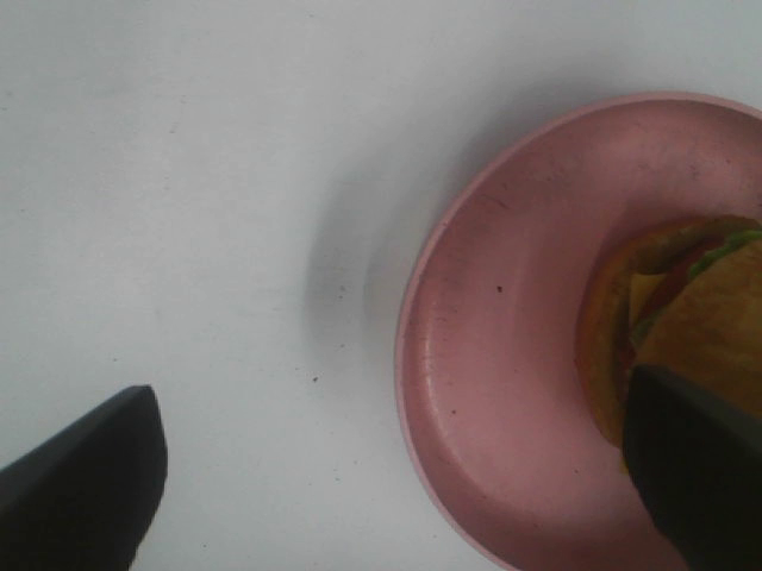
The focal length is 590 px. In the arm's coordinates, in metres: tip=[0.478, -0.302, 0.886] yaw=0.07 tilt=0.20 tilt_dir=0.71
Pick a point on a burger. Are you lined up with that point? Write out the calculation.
Burger: at (703, 321)
Going straight down, the gripper lands at: (323, 262)
Offset right in the picture ≈ 0.111 m
Offset up in the picture ≈ -0.003 m
Picture right, in the arm's axes = (cos(yaw), sin(yaw)) = (cos(0.07), sin(0.07)) = (0.998, 0.070)
Picture up, in the arm's axes = (-sin(yaw), cos(yaw)) = (-0.070, 0.998)
Move = offset right × picture right + offset up × picture up = 0.111 × (0.998, 0.070) + (-0.003) × (-0.070, 0.998) = (0.111, 0.005) m
New position = tip + move = (0.478, -0.302) + (0.111, 0.005) = (0.589, -0.297) m
Length of the move = √(0.111² + 0.005²) = 0.111 m
Lined up (within 0.02 m)? 0.111 ≥ 0.02, so no
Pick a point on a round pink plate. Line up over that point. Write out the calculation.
Round pink plate: at (500, 394)
Going straight down, the gripper lands at: (323, 262)
Offset right in the picture ≈ 0.075 m
Offset up in the picture ≈ -0.057 m
Picture right, in the arm's axes = (cos(yaw), sin(yaw)) = (cos(0.07), sin(0.07)) = (0.998, 0.070)
Picture up, in the arm's axes = (-sin(yaw), cos(yaw)) = (-0.070, 0.998)
Move = offset right × picture right + offset up × picture up = 0.075 × (0.998, 0.070) + (-0.057) × (-0.070, 0.998) = (0.079, -0.052) m
New position = tip + move = (0.478, -0.302) + (0.079, -0.052) = (0.557, -0.354) m
Length of the move = √(0.079² + (-0.052)²) = 0.095 m
Lined up before the move (within 0.02 m)? 0.095 ≥ 0.02, so no
